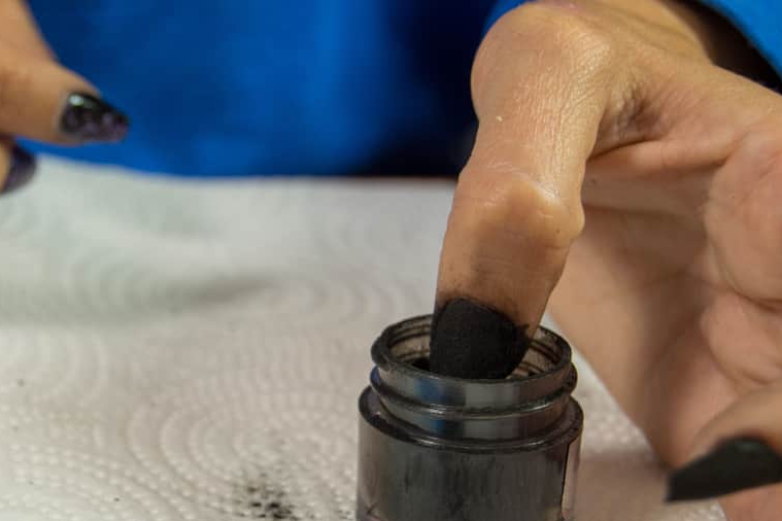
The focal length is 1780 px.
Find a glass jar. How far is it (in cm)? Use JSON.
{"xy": [468, 453], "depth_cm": 24.7}
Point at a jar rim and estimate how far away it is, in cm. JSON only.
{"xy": [425, 328], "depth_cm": 26.9}
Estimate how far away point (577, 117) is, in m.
0.249
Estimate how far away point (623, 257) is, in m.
0.292
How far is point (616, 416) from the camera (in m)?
0.304
